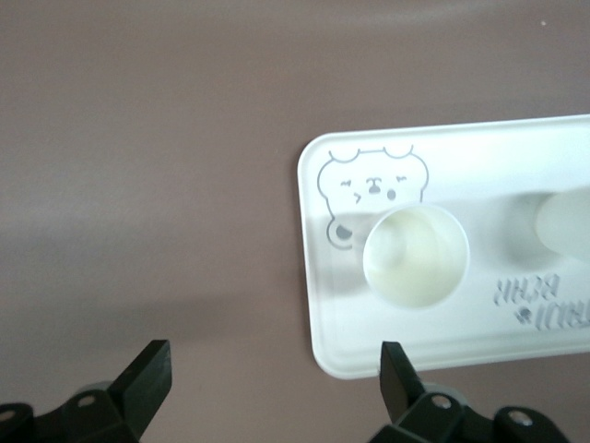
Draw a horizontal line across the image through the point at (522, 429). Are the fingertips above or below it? above
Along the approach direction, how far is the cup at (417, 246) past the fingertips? roughly 6.8 inches
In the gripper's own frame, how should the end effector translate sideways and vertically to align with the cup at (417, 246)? right: 4.8 inches / up: 1.1 inches
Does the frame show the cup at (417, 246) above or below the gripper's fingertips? above
